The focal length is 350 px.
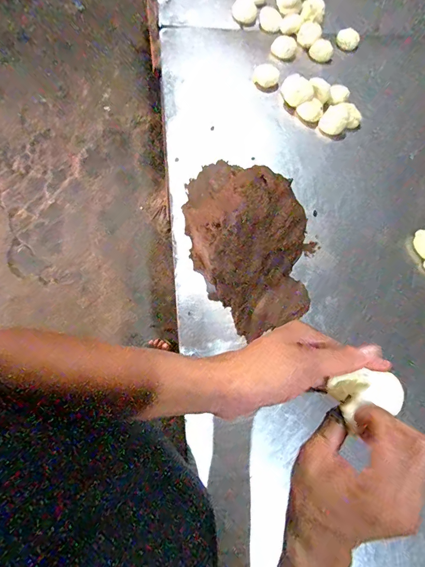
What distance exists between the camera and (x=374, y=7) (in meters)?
0.924

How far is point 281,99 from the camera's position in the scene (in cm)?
80.5

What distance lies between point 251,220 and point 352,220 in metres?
0.253

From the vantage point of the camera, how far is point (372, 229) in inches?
28.11

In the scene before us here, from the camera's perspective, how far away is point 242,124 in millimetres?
778

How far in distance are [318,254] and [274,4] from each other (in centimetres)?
71.8

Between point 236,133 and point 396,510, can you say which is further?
point 236,133

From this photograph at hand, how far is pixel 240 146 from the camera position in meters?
0.746

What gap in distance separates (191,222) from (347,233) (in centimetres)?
31.7

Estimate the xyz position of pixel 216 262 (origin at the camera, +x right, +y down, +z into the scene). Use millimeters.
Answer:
(6, -35, 594)

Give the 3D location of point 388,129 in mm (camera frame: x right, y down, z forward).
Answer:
(401, -351, 794)

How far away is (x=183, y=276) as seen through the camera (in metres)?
0.633

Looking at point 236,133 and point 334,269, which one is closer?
point 334,269

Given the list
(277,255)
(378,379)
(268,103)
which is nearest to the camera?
(378,379)

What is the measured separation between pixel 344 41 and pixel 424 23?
8.62 inches

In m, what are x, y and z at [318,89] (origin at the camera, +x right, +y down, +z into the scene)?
(0.240, -0.438, 0.783)

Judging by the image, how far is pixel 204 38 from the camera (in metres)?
0.875

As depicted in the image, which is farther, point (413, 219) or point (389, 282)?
point (413, 219)

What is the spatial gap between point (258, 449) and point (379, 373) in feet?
1.056

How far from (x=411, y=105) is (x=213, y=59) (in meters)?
0.479

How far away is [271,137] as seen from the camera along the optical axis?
2.522 ft

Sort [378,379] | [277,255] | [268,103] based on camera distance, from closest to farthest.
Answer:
[378,379], [277,255], [268,103]

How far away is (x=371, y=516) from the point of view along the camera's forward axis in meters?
0.232
